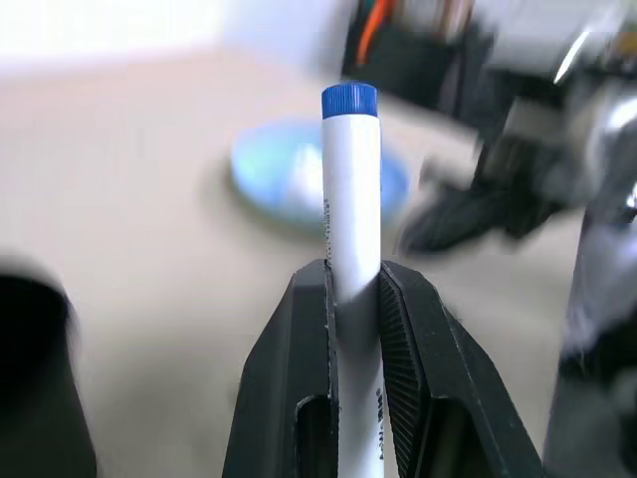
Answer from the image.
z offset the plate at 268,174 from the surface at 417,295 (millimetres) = 322
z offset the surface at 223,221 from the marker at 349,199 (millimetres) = 263
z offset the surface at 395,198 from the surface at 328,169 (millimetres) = 297
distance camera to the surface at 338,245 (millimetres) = 92
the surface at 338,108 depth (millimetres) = 91
